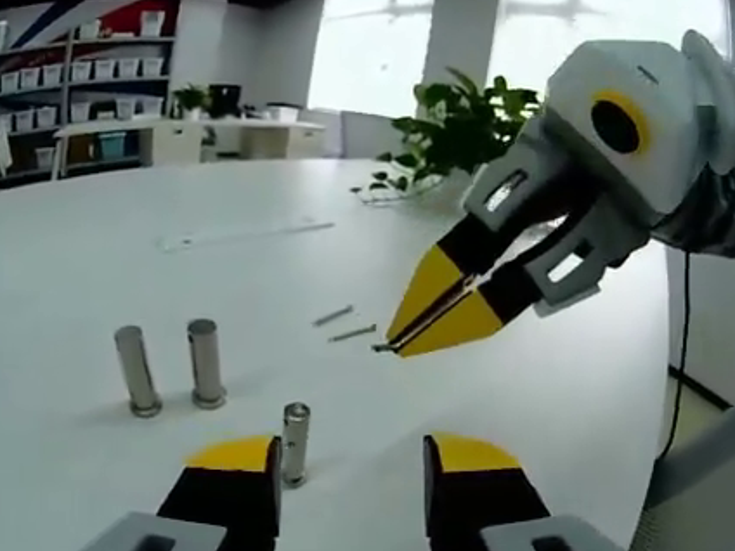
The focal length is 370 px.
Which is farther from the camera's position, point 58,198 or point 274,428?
point 58,198

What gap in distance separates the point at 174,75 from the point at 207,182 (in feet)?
15.557

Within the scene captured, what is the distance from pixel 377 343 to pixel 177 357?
178 millimetres

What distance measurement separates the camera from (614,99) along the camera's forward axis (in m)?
0.097

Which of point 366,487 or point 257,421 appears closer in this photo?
point 366,487

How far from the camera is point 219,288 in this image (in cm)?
37.7

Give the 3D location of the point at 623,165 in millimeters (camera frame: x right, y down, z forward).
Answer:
(100, -42, 113)

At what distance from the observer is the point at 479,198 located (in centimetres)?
16.1

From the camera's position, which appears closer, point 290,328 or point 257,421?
point 257,421

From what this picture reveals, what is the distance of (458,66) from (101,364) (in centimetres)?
307.3

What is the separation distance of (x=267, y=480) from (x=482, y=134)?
837 mm

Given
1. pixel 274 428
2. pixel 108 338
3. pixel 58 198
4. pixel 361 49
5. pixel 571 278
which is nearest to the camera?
pixel 571 278

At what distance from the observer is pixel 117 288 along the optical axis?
1.093ft

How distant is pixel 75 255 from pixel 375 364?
41.1 centimetres

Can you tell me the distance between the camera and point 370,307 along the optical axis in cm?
39.7

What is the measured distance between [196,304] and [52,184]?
0.742 m

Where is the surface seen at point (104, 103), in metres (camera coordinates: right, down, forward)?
(-3.352, -2.258, 3.463)

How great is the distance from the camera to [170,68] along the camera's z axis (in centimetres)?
389.0

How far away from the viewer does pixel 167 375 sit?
0.808ft

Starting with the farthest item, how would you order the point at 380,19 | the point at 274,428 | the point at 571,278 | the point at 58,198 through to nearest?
1. the point at 380,19
2. the point at 58,198
3. the point at 274,428
4. the point at 571,278

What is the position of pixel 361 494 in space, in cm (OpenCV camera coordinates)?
(-0.2, 13.1, 19.3)

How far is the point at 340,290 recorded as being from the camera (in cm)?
42.1

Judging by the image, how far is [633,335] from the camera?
44.0 cm
